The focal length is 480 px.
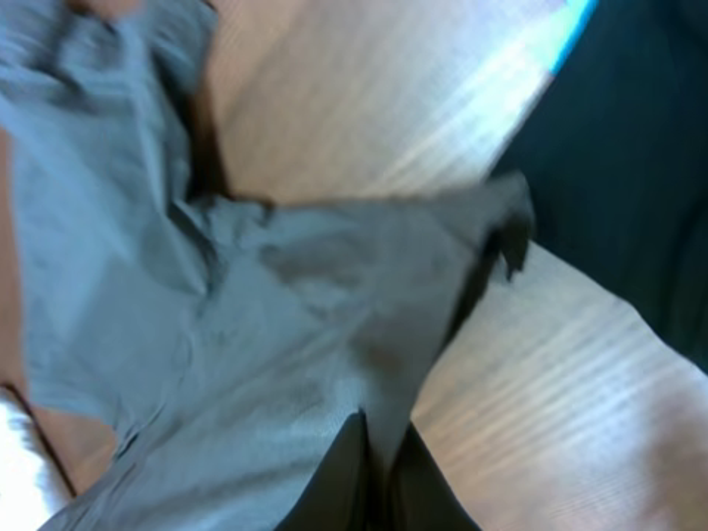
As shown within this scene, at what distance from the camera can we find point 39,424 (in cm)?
67.2

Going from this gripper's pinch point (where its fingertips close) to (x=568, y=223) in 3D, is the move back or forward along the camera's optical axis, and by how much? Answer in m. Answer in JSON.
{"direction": "forward", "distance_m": 0.198}

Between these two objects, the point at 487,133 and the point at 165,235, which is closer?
the point at 487,133

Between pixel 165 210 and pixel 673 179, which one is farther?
pixel 165 210

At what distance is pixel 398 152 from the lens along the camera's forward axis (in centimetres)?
33.2

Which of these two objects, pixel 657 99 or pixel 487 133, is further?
pixel 487 133

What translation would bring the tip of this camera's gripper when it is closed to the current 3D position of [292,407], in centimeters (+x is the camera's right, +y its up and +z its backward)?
(-4.8, -6.7, -25.0)

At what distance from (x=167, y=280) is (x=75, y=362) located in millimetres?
155

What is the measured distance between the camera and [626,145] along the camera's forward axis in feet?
0.856

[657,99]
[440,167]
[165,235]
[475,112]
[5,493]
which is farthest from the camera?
[5,493]

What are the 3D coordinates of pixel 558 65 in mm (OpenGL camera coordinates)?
(119, 116, -270)

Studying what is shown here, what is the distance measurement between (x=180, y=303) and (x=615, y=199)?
1.107 ft

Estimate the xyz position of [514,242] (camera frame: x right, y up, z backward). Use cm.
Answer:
(10.3, 1.5, -30.3)

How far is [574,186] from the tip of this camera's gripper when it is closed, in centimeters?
24.3

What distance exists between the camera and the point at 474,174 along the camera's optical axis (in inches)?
12.35

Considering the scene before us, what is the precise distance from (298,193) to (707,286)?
0.912 feet

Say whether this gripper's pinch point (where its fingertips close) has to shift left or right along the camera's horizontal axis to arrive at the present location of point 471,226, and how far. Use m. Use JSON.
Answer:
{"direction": "right", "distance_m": 0.071}

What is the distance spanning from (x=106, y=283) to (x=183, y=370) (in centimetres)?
11.0

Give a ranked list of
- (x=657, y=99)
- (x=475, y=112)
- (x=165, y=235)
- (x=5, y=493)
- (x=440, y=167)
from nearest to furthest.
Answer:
(x=657, y=99) → (x=475, y=112) → (x=440, y=167) → (x=165, y=235) → (x=5, y=493)

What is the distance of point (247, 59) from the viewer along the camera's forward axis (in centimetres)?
36.0

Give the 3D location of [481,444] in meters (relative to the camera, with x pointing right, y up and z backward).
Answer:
(0.102, -0.143, -0.377)

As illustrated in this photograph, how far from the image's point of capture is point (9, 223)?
55.5cm

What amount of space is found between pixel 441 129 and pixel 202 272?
8.68 inches

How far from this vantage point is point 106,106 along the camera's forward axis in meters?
0.381

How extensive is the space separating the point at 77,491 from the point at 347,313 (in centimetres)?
59.2

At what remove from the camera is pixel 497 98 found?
0.293m

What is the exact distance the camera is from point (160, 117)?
36.2 centimetres
